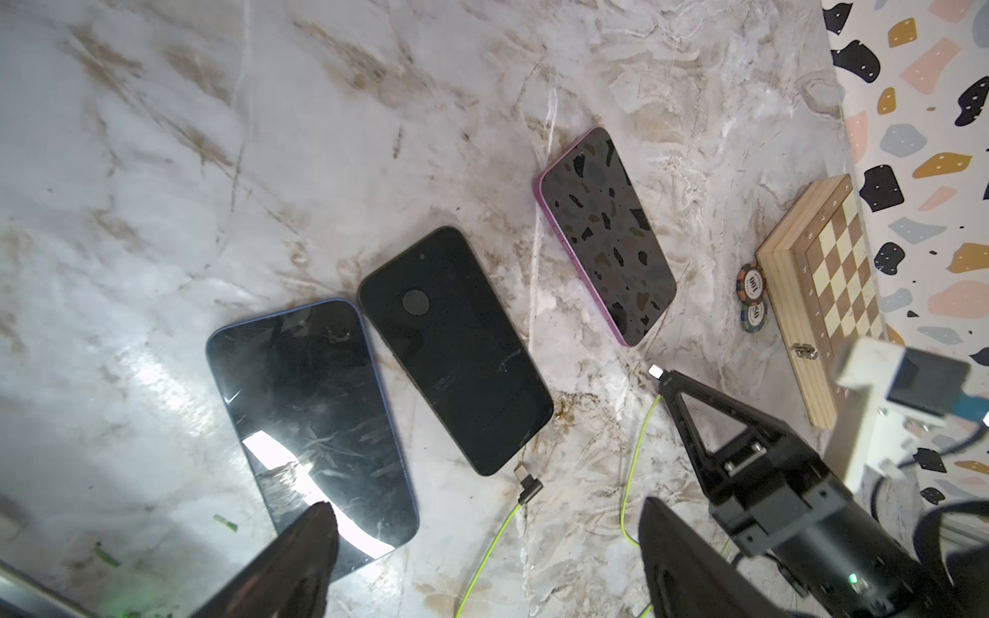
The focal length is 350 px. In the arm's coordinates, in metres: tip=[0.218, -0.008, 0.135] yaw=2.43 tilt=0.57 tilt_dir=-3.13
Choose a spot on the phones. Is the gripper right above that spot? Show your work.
Phones: at (454, 348)
Spot straight below the gripper: (397, 390)
Gap right in the image ≈ 0.034 m
Gap up in the image ≈ 0.022 m
Image right, in the arm's axes = (cos(yaw), sin(yaw)) = (cos(2.43), sin(2.43)) = (-0.757, 0.653)
Image up, in the arm's axes = (-sin(yaw), cos(yaw)) = (-0.653, -0.757)
Move = gap right · image right + gap up · image up = 0.034 · (-0.757, 0.653) + 0.022 · (-0.653, -0.757) = (-0.040, 0.006) m
Target = tip + move = (0.218, -0.008) + (-0.040, 0.006) = (0.178, -0.002) m
Distance to move = √((-0.040)² + 0.006²) = 0.040 m
Lined up (within 0.02 m)? 0.040 ≥ 0.02, so no
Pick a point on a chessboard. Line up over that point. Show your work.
Chessboard: at (825, 289)
Spot straight below the gripper: (397, 390)
Gap right in the image ≈ 0.412 m
Gap up in the image ≈ 0.053 m
Image right, in the arm's axes = (cos(yaw), sin(yaw)) = (cos(2.43), sin(2.43)) = (-0.757, 0.653)
Image up, in the arm's axes = (-sin(yaw), cos(yaw)) = (-0.653, -0.757)
Move = gap right · image right + gap up · image up = 0.412 · (-0.757, 0.653) + 0.053 · (-0.653, -0.757) = (-0.346, 0.229) m
Target = tip + move = (0.218, -0.008) + (-0.346, 0.229) = (-0.128, 0.221) m
Distance to move = √((-0.346)² + 0.229²) = 0.415 m
Lined up before moving (within 0.02 m)? 0.415 ≥ 0.02, so no
